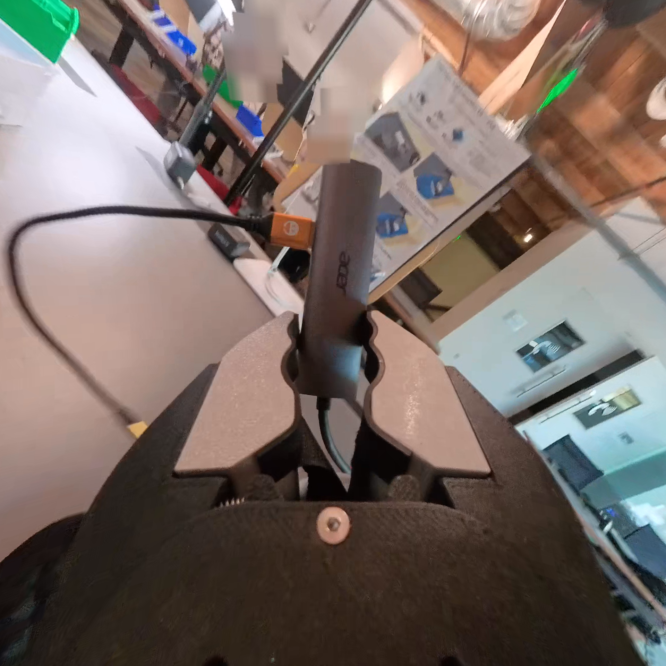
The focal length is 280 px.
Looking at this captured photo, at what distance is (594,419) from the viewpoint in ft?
13.536

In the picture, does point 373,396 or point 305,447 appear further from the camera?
point 305,447

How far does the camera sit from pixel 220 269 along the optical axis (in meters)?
0.583

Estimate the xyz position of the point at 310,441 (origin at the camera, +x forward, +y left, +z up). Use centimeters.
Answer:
(43.9, 3.5, -17.0)

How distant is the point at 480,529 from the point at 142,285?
477mm

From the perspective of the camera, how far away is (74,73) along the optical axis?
673mm

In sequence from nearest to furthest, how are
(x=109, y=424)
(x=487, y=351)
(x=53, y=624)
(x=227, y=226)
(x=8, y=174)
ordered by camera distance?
1. (x=53, y=624)
2. (x=109, y=424)
3. (x=8, y=174)
4. (x=227, y=226)
5. (x=487, y=351)

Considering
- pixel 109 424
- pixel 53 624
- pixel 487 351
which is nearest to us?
pixel 53 624

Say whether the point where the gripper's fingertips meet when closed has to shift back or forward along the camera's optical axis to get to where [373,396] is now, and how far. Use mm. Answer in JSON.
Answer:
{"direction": "back", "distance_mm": 63}

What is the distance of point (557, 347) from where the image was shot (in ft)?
13.622

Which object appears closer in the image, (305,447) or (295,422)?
(295,422)

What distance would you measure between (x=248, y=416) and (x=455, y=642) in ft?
0.188

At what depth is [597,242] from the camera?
147.70 inches

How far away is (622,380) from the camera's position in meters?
3.845

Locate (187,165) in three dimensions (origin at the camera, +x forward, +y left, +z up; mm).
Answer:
(676, 351, 406)

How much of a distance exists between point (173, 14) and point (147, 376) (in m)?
3.100

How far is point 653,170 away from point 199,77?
14.670ft

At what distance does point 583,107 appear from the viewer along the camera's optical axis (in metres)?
3.047

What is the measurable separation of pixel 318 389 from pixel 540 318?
16.687ft

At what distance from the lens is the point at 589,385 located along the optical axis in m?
4.111

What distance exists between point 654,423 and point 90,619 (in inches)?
243.71

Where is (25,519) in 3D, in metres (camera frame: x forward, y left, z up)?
(0.194, 0.213, -0.129)

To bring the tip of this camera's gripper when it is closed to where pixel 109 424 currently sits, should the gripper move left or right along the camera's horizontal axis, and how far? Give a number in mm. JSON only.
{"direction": "left", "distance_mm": 212}

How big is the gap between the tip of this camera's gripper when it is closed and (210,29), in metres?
0.896

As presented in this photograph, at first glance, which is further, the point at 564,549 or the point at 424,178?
the point at 424,178

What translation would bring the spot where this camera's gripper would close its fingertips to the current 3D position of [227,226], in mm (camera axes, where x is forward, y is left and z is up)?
(488, 238, 233)

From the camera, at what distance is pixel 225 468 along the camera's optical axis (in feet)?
0.206
